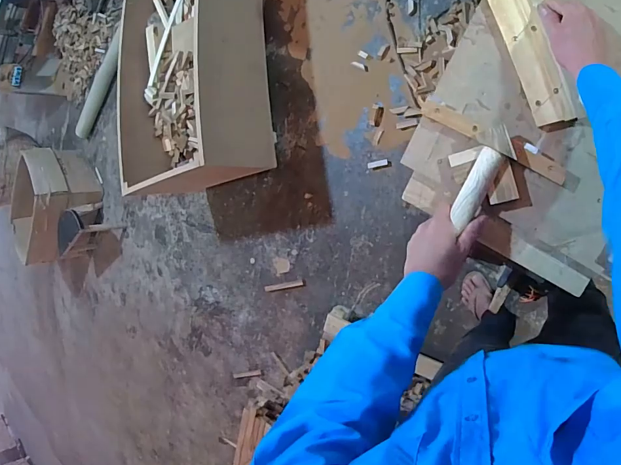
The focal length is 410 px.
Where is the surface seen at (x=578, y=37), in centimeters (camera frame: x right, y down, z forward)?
(33.3, -26.4, 39.6)

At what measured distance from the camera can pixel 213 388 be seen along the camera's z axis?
214.9cm

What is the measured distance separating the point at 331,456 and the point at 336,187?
134.1 cm

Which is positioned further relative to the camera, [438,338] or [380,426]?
[438,338]

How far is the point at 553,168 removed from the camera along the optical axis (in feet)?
1.62

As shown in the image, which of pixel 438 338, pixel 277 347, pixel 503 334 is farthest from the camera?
pixel 277 347

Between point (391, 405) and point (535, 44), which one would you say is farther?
point (535, 44)

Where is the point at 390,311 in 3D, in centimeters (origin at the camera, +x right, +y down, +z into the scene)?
(9.9, 10.1, 50.1)

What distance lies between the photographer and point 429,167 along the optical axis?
611 millimetres

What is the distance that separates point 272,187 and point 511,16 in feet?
4.53

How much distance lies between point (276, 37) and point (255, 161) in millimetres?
607

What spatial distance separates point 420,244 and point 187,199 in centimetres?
170.9

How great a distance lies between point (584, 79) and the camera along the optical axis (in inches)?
15.02

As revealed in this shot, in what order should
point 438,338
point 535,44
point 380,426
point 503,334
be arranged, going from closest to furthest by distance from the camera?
point 380,426 < point 535,44 < point 503,334 < point 438,338

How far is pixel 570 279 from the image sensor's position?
531 millimetres

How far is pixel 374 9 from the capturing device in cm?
148.4

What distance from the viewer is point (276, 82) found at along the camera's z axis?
1747 millimetres

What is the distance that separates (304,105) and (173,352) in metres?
1.61

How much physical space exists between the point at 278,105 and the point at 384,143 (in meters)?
0.54

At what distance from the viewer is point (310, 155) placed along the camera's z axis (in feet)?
5.48

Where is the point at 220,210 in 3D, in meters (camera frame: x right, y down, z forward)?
(-0.446, -0.107, 1.961)

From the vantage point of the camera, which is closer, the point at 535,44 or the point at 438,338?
the point at 535,44

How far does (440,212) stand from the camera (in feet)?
1.89
